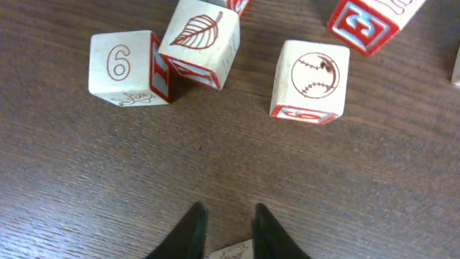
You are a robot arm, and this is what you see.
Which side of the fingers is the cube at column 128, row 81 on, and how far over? 1.9 in left
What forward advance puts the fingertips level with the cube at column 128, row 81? 1.5 in
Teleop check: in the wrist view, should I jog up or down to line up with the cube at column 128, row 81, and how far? 1.8 in up
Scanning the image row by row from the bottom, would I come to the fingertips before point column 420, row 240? no
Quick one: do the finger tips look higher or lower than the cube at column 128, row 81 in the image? lower
